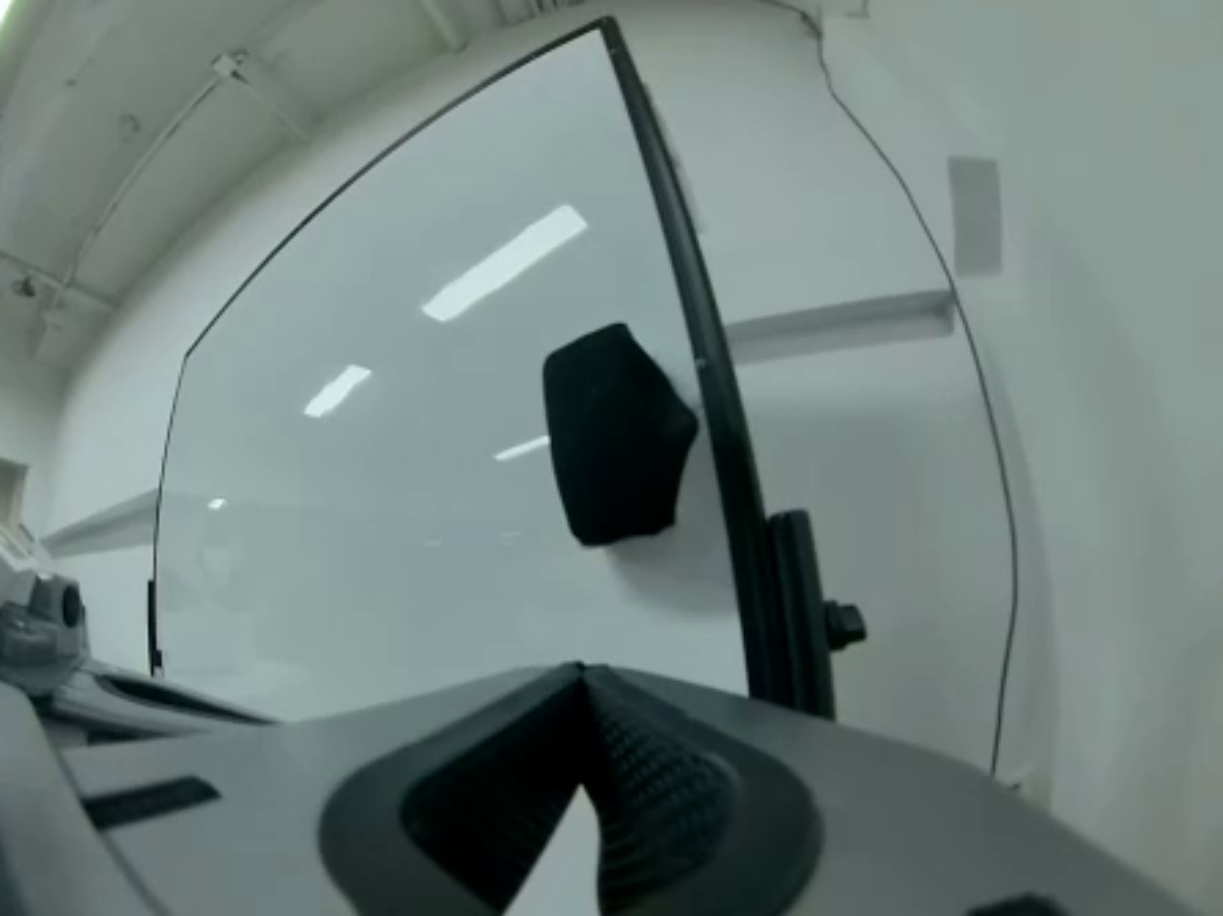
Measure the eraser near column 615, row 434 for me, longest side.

About 10.8 centimeters, I think.

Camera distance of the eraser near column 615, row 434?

The depth is 19.1 centimeters.

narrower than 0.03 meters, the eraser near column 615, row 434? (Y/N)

N

